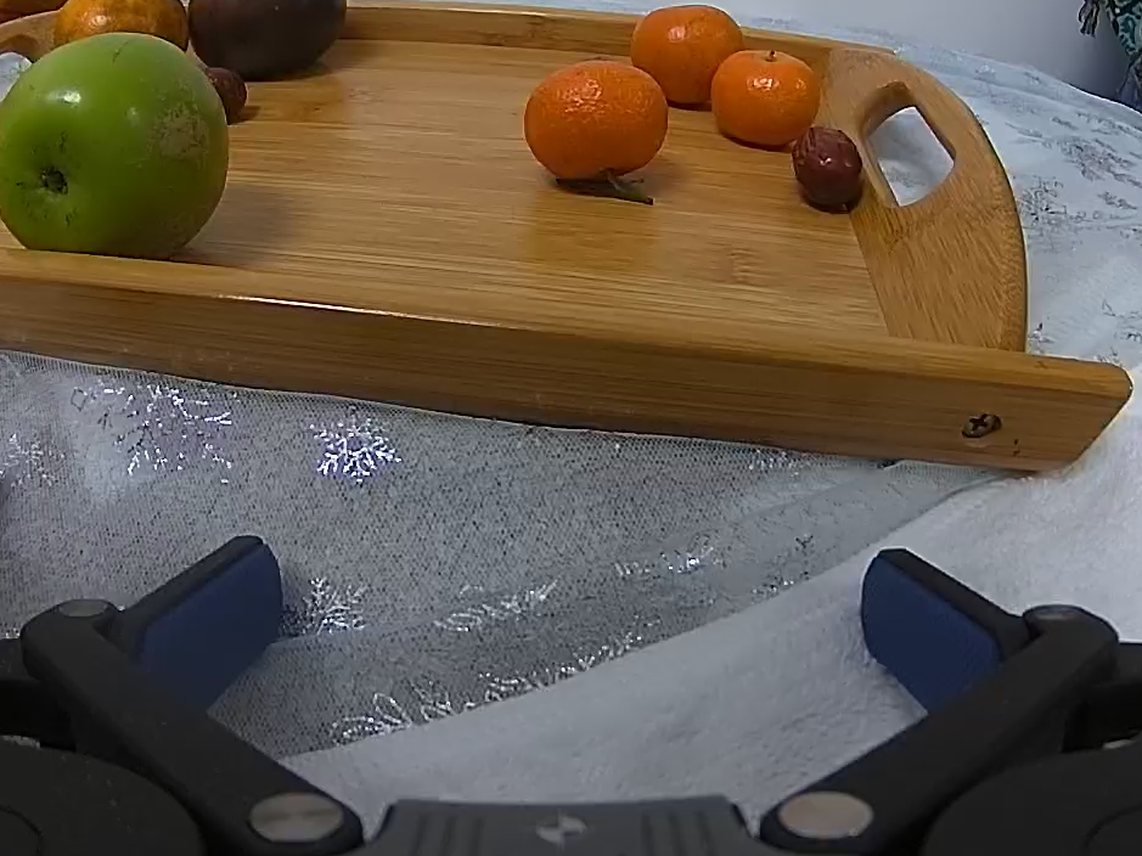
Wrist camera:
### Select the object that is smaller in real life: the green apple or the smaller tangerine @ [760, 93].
smaller tangerine

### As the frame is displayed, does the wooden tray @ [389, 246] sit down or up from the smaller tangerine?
down

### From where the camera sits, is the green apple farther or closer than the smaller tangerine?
closer

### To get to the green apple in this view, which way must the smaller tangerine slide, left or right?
left

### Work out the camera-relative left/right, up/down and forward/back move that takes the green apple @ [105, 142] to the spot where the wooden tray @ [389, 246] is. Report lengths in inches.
right: 2.2, down: 0.7, forward: 2.0

